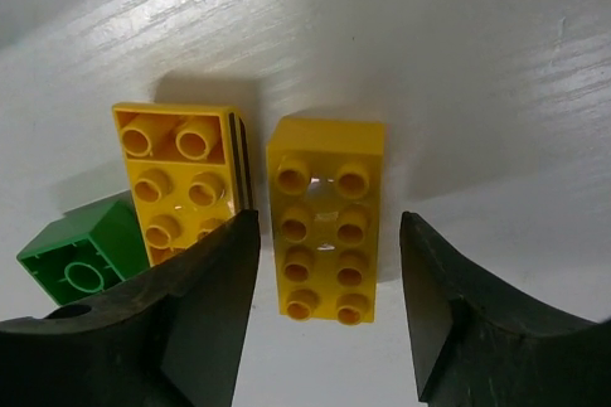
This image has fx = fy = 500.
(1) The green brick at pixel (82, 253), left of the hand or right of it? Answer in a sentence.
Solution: To bring the tool in line with the green brick at pixel (82, 253), nudge it left.
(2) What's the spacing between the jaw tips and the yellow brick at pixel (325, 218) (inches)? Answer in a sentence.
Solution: From the end effector fingertips to the yellow brick at pixel (325, 218) it is 0.4 in.
